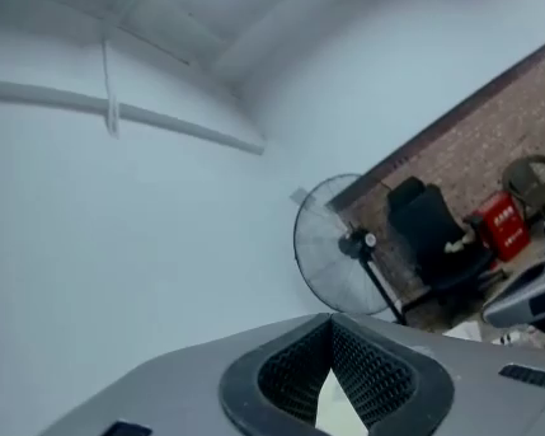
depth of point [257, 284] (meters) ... 0.81
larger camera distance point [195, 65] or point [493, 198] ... point [195, 65]
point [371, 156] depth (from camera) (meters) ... 1.40
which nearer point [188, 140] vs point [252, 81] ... point [188, 140]
